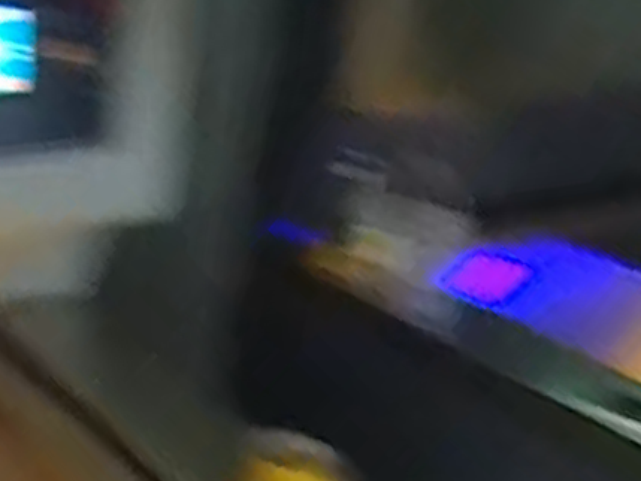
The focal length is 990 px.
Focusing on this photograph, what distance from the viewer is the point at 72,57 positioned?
1.154 meters

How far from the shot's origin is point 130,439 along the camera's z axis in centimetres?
165.0

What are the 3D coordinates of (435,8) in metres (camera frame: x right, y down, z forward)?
(0.196, -0.428, 1.957)

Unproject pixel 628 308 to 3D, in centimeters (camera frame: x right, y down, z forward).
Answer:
(61.2, 14.6, 224.8)

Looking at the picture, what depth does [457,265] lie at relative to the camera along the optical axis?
220.3cm

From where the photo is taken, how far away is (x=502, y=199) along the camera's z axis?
2.210 m

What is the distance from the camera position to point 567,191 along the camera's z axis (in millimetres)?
2243

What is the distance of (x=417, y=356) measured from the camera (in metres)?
1.850

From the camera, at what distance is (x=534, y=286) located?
7.447ft

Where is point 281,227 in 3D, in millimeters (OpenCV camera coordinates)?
(-75, -22, 1762)

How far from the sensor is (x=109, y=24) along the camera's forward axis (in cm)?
116.9

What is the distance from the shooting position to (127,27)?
3.911ft
